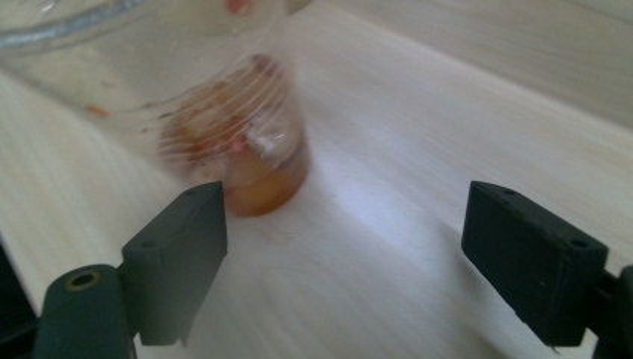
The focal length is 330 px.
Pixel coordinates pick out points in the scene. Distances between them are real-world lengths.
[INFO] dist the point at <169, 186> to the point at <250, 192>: 1.7 inches
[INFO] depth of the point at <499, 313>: 4.1 inches
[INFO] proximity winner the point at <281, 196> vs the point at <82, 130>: the point at <281, 196>
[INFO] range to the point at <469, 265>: 4.4 inches
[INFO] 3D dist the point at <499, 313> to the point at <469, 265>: 0.6 inches
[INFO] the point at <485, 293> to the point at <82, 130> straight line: 7.7 inches
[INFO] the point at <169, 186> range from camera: 5.5 inches
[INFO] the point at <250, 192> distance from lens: 4.7 inches
